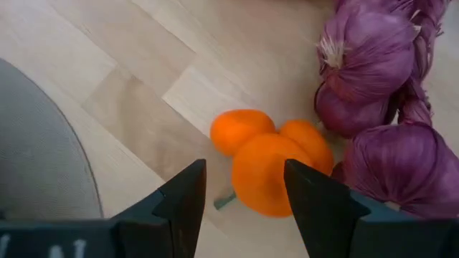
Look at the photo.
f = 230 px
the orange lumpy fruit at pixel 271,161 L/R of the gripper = Right.
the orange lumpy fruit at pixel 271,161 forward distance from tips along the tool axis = 1.1 centimeters.
